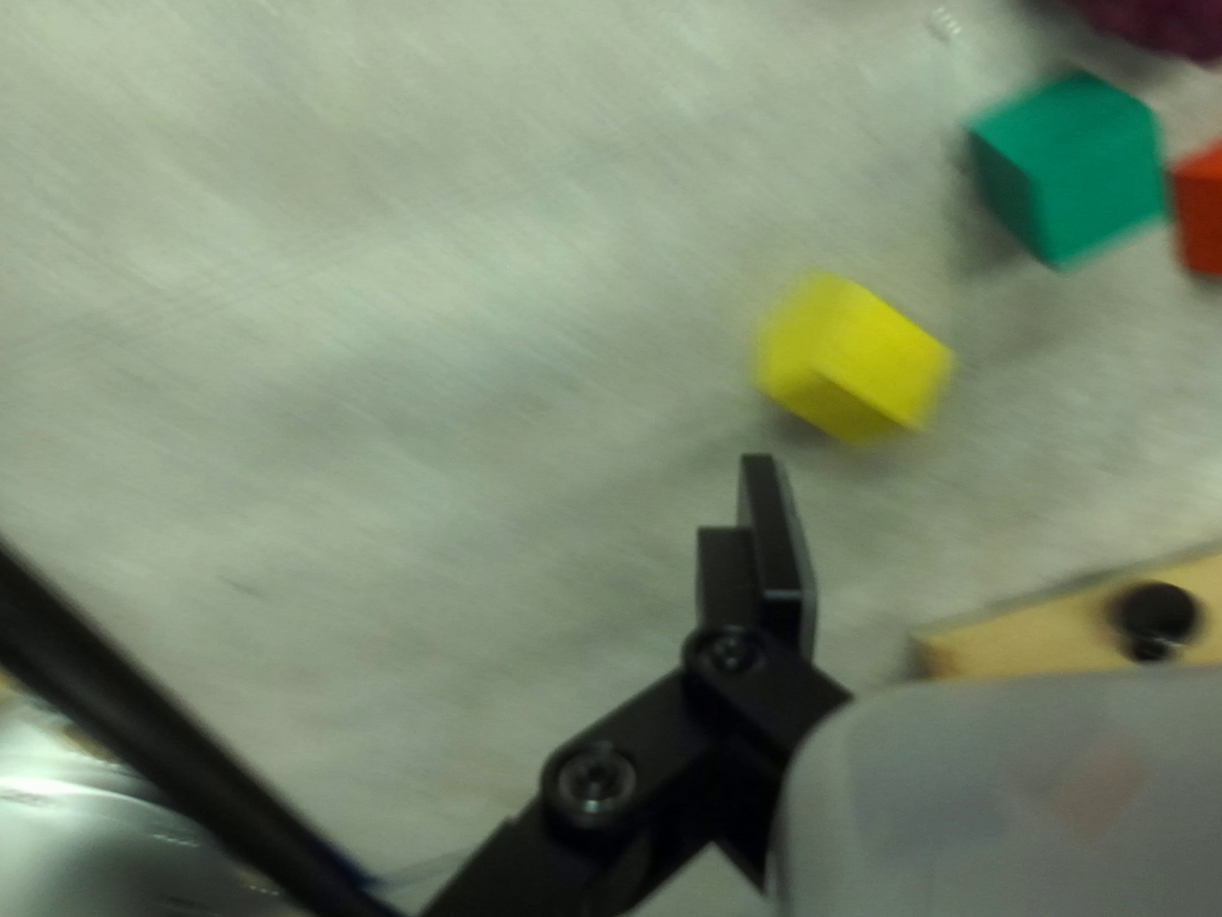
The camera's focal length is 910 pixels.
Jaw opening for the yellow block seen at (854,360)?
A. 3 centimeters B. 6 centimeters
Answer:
B
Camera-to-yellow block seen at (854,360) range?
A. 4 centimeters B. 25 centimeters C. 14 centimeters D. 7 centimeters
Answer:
B
